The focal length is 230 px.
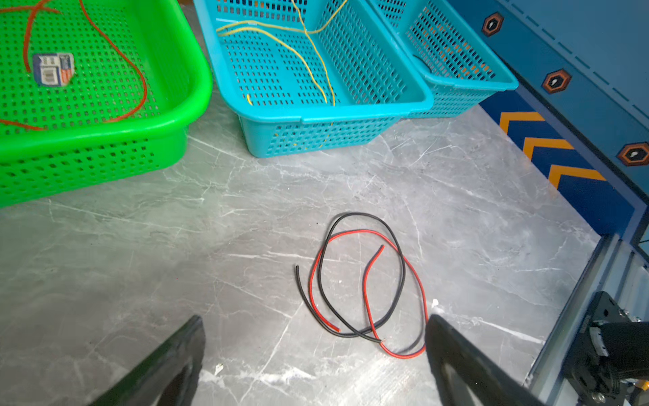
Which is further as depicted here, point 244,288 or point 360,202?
point 360,202

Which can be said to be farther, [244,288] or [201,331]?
[244,288]

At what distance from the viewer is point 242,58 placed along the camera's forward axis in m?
0.37

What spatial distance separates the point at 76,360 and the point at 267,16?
51.1 cm

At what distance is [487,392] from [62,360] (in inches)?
10.33

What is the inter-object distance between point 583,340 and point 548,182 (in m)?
0.32

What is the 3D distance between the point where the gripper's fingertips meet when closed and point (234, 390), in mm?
150

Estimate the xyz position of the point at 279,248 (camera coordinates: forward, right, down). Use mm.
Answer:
(251, -42, 51)

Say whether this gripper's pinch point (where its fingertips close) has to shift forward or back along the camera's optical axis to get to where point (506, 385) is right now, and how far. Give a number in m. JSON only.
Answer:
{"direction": "back", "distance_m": 0.033}

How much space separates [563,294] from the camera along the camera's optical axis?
0.35 m

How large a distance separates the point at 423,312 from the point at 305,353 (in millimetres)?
148

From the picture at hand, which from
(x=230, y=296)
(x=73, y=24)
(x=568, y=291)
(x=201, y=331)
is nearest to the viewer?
(x=201, y=331)

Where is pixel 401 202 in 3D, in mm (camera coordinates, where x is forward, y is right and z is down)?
(338, 124, 4)

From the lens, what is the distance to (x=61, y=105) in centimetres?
24.5

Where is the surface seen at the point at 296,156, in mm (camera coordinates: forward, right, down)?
(316, -29, -55)

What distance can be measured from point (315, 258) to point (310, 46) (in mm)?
395

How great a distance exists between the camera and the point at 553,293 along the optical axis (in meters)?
0.35

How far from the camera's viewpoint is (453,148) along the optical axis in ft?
1.46

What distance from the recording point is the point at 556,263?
38.4 cm

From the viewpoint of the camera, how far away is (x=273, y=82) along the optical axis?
371 millimetres

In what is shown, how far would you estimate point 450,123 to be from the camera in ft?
1.58

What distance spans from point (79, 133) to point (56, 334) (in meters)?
0.14

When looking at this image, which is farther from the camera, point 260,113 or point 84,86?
point 84,86

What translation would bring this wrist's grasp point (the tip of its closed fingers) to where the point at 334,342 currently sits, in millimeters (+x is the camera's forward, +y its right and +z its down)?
(130, 17, 83)

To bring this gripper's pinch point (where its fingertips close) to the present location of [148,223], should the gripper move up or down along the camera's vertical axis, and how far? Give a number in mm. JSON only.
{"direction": "up", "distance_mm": 28}

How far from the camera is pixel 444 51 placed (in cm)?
52.1

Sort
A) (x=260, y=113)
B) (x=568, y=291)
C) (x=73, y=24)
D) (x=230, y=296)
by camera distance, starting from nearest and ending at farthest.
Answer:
(x=260, y=113)
(x=230, y=296)
(x=73, y=24)
(x=568, y=291)
